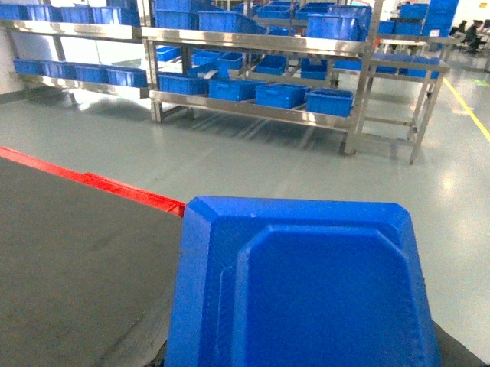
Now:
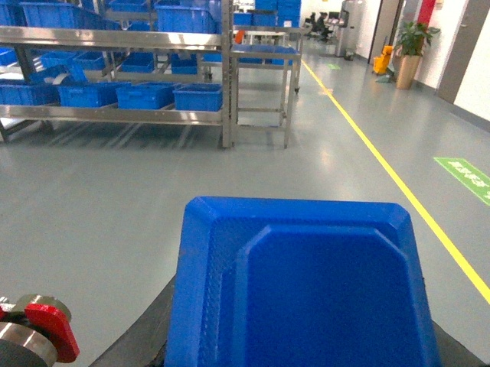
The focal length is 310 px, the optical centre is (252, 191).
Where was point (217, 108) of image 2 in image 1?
[346, 114]
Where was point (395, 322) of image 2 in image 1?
on the gripper
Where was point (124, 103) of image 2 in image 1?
[260, 100]
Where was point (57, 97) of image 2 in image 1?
[206, 89]
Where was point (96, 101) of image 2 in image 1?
[237, 95]
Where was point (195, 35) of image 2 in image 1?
[339, 42]
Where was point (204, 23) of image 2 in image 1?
[350, 30]
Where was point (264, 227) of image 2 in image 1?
on the gripper
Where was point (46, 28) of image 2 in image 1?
[212, 31]
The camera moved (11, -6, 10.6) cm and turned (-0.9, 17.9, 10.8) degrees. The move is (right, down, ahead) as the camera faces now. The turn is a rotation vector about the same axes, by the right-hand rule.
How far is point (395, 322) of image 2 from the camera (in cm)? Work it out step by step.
In image 1: it moves with the camera, so can't triangulate
Estimated depth ≈ 6.0 cm
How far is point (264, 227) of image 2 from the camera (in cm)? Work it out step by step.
In image 1: it moves with the camera, so can't triangulate
Estimated depth ≈ 6.2 cm
